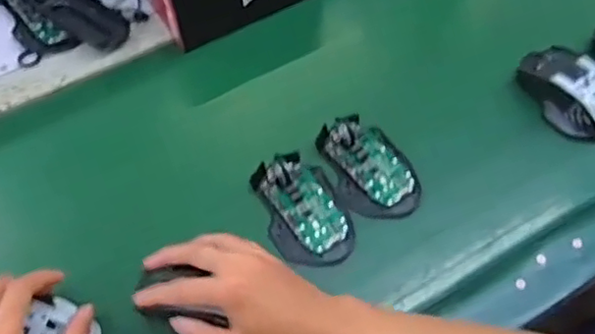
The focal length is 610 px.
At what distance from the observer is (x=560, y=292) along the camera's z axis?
0.52 meters

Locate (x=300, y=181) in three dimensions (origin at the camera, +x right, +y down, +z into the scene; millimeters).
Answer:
(3, 13, 573)

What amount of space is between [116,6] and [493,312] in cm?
51.6

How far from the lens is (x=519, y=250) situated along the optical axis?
0.55 meters

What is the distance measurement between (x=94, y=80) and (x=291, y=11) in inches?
9.21

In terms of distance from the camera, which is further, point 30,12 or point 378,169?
point 30,12

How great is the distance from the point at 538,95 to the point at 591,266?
0.18 m

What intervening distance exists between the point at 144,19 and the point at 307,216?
1.082 feet

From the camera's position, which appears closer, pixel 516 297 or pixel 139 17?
pixel 516 297

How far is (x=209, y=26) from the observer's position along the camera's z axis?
679 mm

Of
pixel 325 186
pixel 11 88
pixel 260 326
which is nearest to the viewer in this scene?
pixel 260 326

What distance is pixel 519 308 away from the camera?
0.51 metres

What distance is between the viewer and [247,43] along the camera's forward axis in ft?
2.30

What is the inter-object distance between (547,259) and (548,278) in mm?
18

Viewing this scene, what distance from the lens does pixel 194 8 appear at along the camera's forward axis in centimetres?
66.3

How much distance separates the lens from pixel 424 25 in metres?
0.91

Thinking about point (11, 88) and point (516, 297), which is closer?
point (516, 297)

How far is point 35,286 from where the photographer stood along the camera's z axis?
18.47 inches

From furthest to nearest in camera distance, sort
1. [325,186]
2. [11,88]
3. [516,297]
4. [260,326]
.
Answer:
1. [11,88]
2. [325,186]
3. [516,297]
4. [260,326]

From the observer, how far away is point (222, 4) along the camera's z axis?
676 millimetres

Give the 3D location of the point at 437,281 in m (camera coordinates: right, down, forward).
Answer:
(0.121, 0.099, 0.526)

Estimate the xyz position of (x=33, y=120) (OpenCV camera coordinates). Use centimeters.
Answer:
(-27.6, -4.9, 63.9)

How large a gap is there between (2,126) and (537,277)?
544mm
